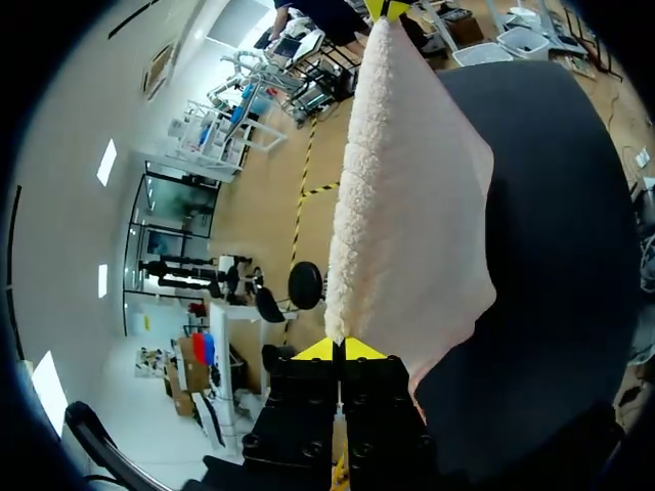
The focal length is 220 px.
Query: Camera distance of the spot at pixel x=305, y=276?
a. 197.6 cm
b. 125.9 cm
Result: b.
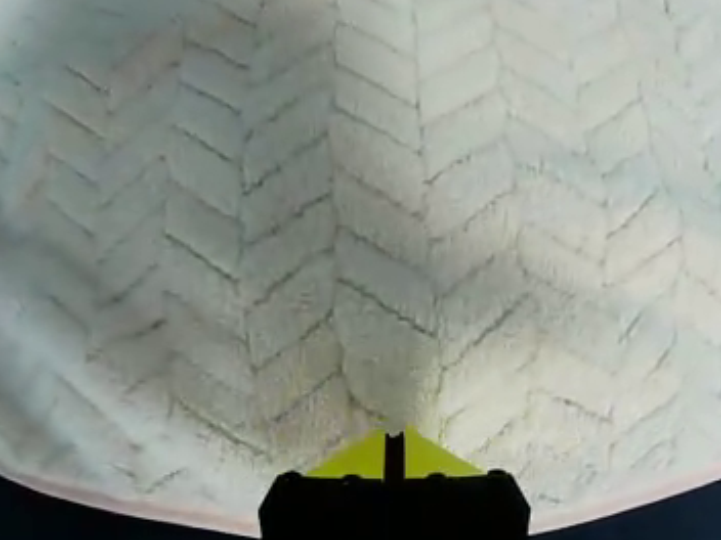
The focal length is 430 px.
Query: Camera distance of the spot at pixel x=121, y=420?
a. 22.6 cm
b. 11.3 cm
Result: b.
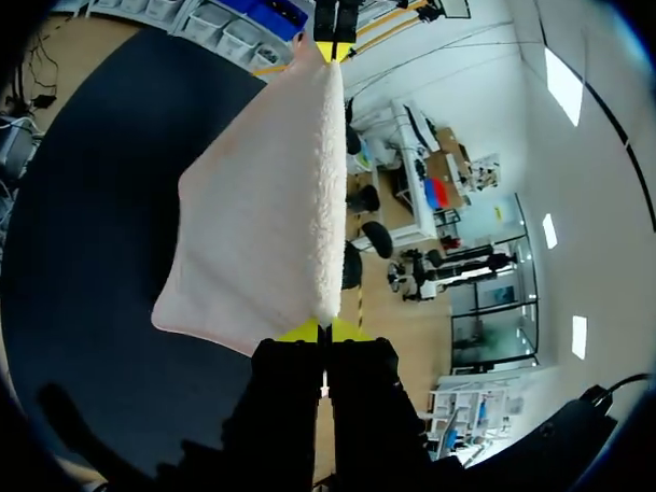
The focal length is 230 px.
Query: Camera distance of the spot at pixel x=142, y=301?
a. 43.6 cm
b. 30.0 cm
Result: b.
